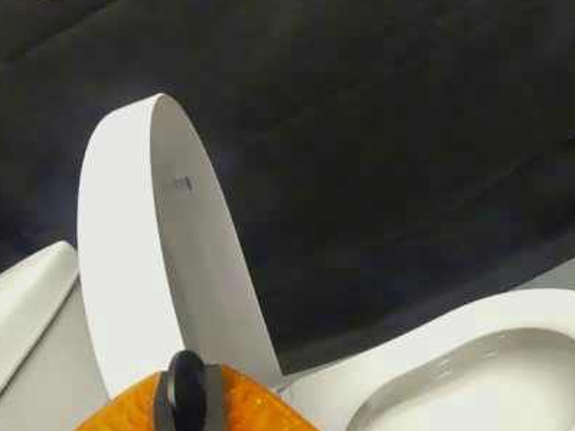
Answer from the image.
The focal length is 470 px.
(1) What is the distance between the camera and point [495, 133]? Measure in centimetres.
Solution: 95.3 centimetres
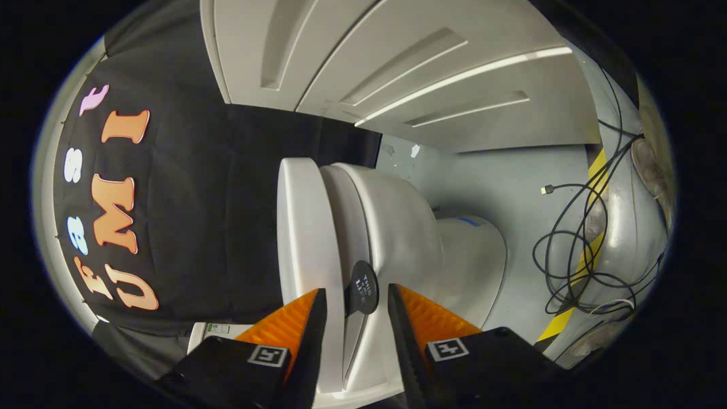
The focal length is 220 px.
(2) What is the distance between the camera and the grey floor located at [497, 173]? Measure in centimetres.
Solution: 41.1 centimetres
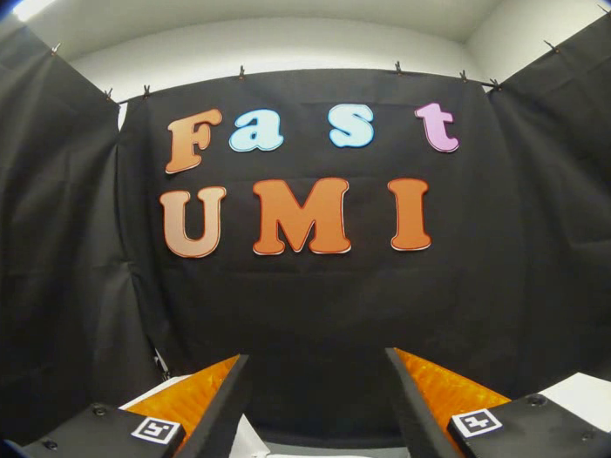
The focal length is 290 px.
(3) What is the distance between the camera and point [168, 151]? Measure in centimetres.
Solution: 125.8 centimetres
